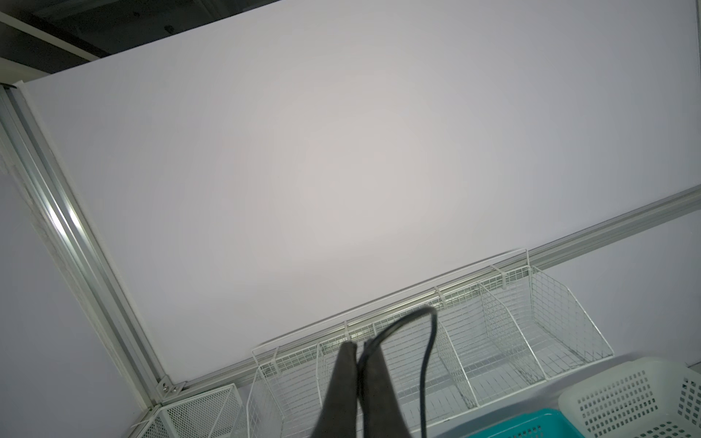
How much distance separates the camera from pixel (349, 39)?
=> 42.0 centimeters
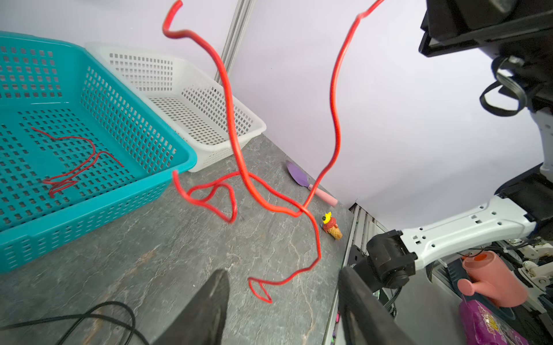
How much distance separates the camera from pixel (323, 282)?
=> 41.5 centimeters
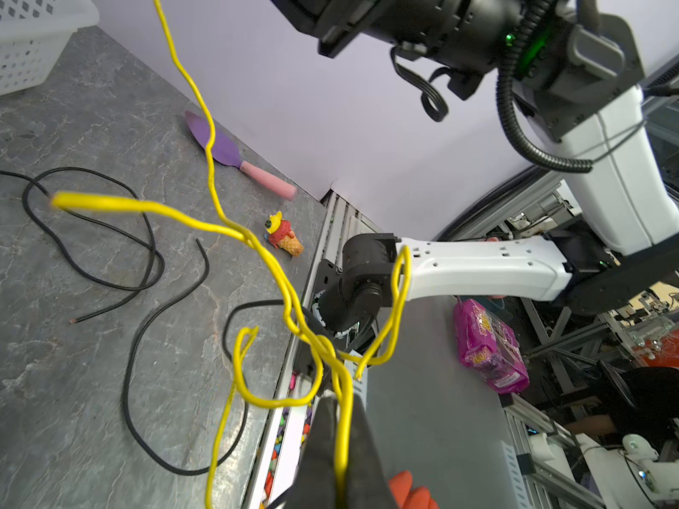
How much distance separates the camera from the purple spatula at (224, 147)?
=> 48.4 centimeters
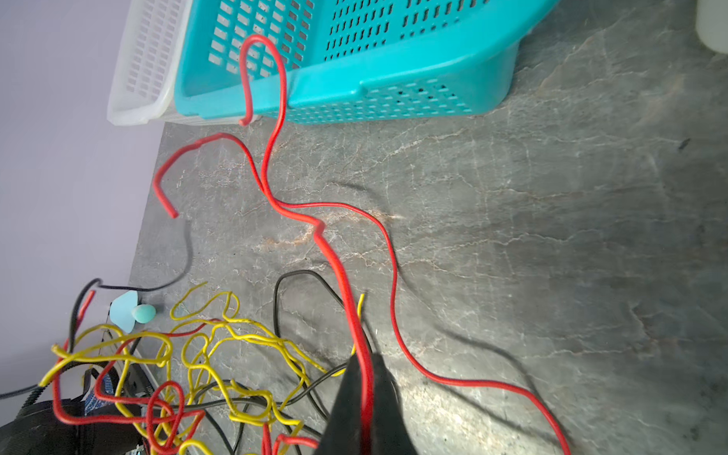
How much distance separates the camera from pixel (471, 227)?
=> 16.7 centimeters
